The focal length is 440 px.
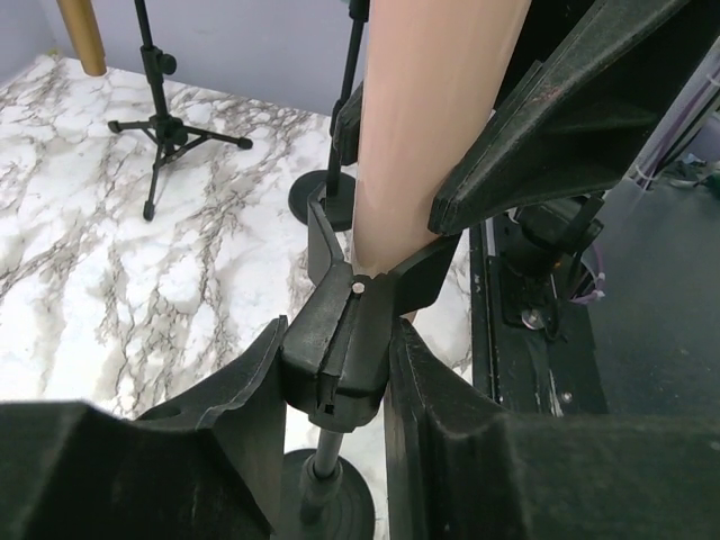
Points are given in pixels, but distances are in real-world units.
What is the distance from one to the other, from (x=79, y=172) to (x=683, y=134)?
886mm

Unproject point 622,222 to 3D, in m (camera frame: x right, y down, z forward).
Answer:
(0.406, -0.083, 0.684)

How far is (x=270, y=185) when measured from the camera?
1.993 ft

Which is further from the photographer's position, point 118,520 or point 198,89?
point 198,89

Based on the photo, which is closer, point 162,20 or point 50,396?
point 50,396

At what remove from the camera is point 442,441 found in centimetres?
5.3

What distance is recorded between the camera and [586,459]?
32 millimetres

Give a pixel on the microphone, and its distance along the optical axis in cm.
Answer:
[429,124], 10.5 cm

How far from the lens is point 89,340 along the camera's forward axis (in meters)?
0.42

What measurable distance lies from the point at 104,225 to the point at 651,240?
0.76 metres

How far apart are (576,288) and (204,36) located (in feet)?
2.24

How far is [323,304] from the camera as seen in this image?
0.13m

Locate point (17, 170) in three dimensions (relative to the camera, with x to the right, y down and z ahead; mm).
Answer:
(-435, -132, 548)

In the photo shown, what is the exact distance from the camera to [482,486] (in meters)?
0.05

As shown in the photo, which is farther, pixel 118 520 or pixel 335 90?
pixel 335 90

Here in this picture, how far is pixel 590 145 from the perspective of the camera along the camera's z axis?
14.4cm

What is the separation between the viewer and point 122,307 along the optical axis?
17.87 inches

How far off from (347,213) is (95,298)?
1.000 feet
